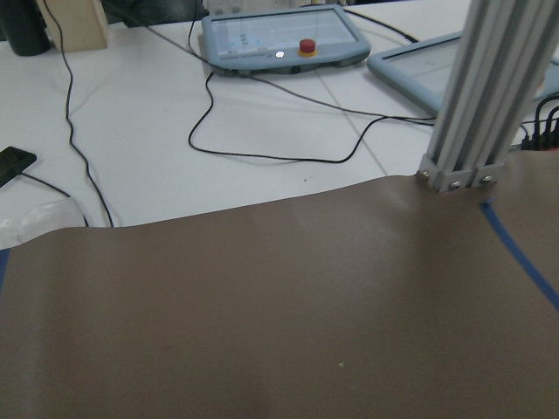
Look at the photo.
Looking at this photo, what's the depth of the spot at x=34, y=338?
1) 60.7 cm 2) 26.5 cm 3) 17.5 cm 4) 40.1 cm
2) 26.5 cm

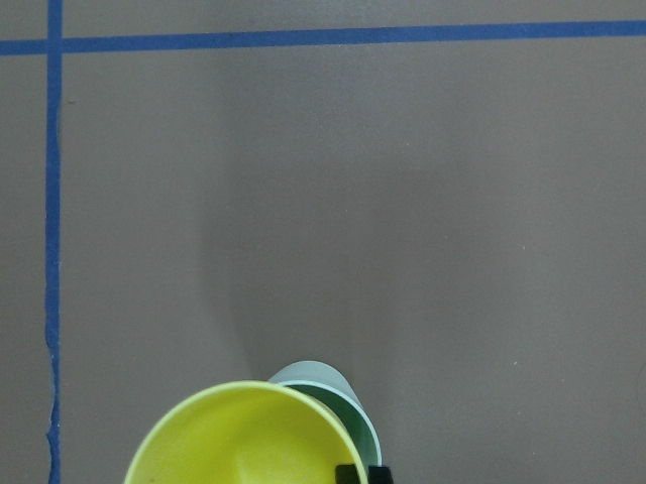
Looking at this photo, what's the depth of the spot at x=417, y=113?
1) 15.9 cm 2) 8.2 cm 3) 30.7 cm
3) 30.7 cm

